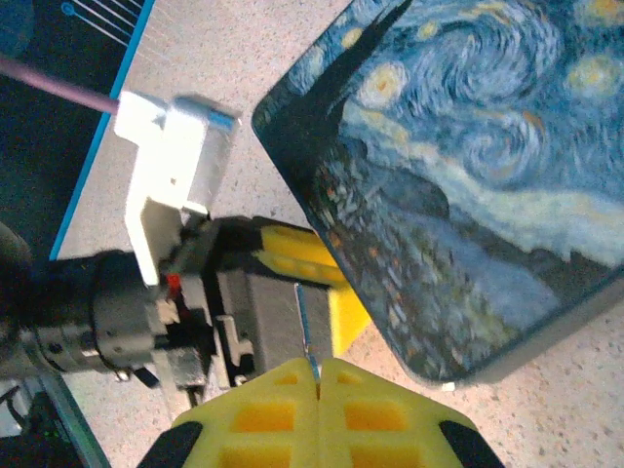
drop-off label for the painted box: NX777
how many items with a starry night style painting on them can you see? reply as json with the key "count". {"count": 1}
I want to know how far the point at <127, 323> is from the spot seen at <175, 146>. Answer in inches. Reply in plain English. The point at <127, 323> and the spot seen at <175, 146> sit about 3.2 inches from each other.
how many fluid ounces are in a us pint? 16 fluid ounces
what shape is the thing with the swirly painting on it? it's a rectangle with rounded corners.
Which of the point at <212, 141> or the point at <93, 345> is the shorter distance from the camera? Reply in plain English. The nearer to the camera, of the point at <212, 141> and the point at <93, 345>, is the point at <212, 141>.
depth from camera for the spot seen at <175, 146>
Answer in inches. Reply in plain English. Relative to the camera, the spot seen at <175, 146> sits at a depth of 5.6 inches.
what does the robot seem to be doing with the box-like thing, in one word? grasping
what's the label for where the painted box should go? it's NX777
